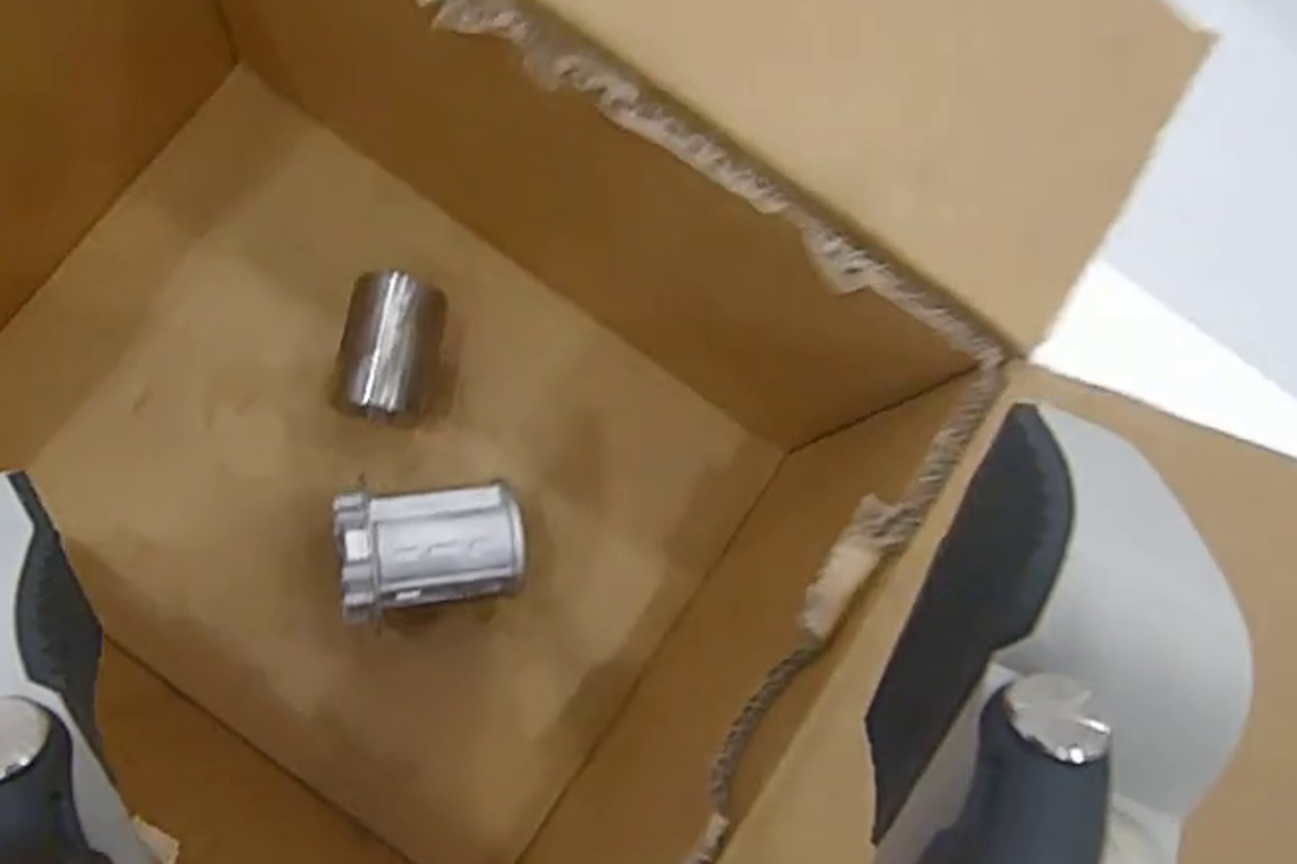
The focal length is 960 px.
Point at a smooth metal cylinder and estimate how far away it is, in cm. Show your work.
Location: (390, 345)
Edges: (378, 422), (408, 274)
Size in pixels = √((408 − 378)² + (422 − 274)²) = 151 px
True size ≈ 5.7 cm
Distance from the camera = focal length × true size ÷ size in pixels = 960 × 5.7 ÷ 151 = 36.2 cm
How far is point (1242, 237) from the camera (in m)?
1.167
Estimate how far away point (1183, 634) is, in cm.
7.6
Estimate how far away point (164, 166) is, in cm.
39.5
